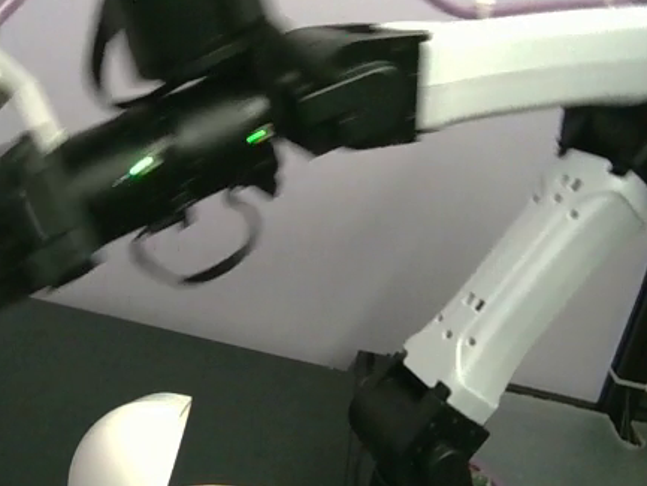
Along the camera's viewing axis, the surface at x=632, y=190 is 0.46 m out.
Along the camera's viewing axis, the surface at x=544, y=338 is 0.81 m out.
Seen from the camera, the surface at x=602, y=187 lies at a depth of 0.46 m.
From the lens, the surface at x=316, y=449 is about 0.63 m away.
